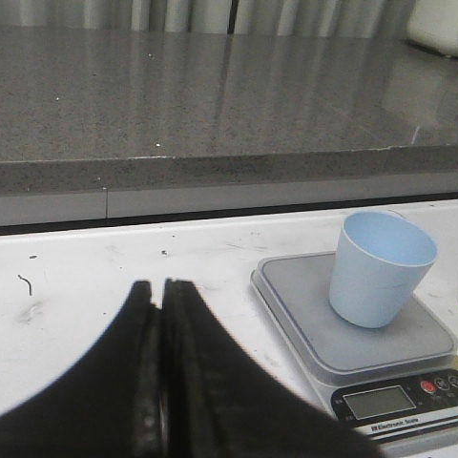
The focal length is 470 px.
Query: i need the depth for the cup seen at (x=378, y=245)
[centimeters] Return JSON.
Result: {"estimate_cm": 42.1}
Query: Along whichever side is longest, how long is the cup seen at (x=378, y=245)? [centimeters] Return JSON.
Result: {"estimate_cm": 10.3}
